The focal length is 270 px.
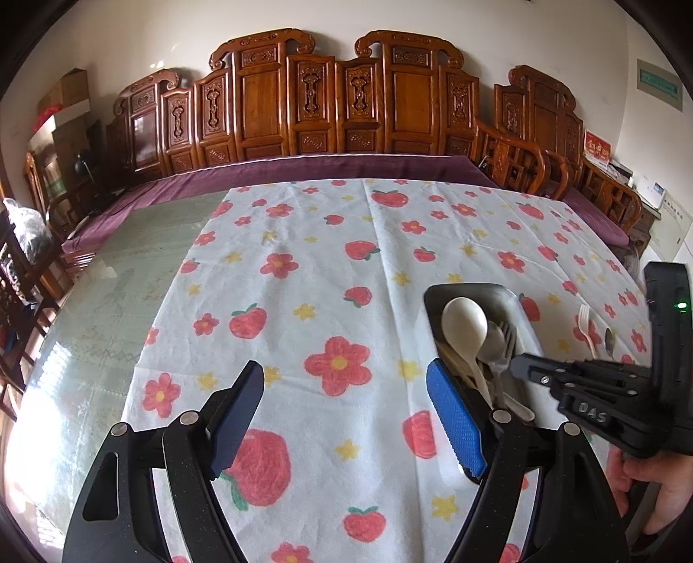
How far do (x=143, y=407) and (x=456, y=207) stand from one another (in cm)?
63.9

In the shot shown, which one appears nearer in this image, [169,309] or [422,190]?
[169,309]

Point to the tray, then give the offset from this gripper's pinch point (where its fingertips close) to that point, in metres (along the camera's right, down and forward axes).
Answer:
[468, 288], offset (0.140, -0.042, 0.151)

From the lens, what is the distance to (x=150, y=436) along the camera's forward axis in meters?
0.060

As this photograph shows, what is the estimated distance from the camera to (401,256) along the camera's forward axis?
0.396 m

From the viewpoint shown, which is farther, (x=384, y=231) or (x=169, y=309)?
(x=384, y=231)

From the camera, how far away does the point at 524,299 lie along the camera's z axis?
0.335m

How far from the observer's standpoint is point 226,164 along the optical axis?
1068 mm

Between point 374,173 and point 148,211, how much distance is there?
767 mm

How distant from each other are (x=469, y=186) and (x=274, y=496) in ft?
2.409

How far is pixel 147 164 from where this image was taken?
1.053m

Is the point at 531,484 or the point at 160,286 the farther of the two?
the point at 160,286

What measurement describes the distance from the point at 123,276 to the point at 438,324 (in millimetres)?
549

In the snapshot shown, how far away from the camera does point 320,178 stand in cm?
87.3

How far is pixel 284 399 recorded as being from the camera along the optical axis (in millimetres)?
246

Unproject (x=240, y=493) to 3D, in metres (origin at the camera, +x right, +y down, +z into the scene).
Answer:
(-0.095, 0.180, 0.177)

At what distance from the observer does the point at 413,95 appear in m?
0.949

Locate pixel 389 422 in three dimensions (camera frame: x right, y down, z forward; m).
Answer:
(0.041, 0.121, 0.230)
